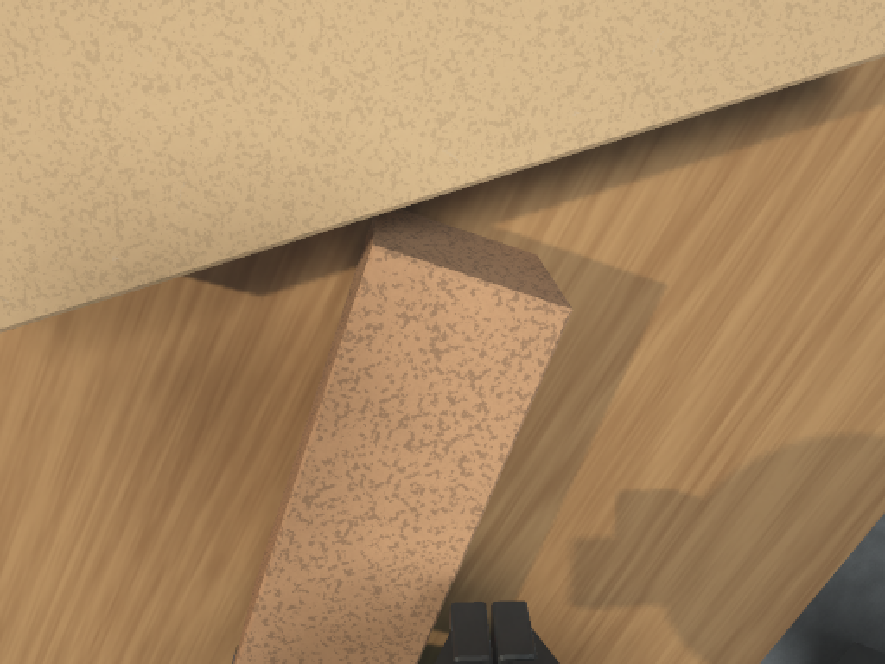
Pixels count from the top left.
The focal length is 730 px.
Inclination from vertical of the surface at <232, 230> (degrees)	90
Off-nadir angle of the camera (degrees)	22
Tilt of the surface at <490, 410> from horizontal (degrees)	0
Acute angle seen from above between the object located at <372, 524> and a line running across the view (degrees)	70
